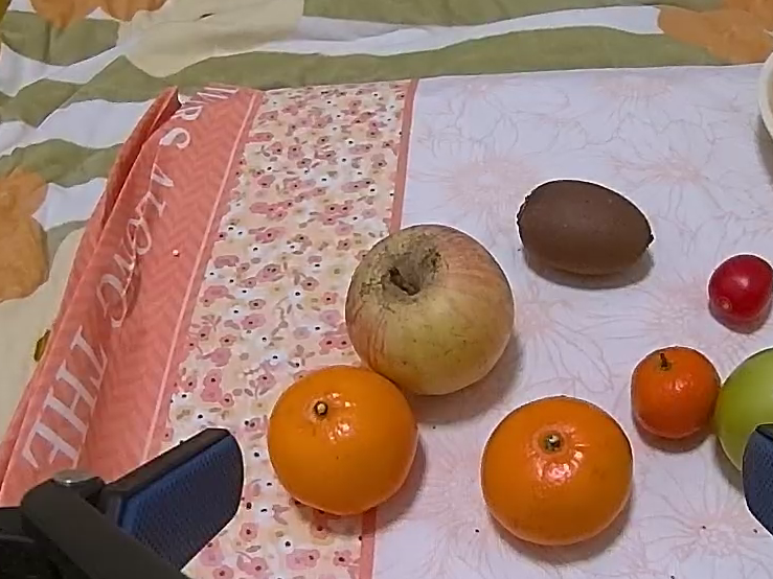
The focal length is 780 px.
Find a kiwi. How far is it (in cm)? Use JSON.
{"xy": [586, 225], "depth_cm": 37.1}
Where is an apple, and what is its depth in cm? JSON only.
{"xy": [429, 308], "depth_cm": 31.1}
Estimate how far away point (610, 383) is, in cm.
34.8
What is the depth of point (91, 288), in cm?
35.3
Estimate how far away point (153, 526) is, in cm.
11.0
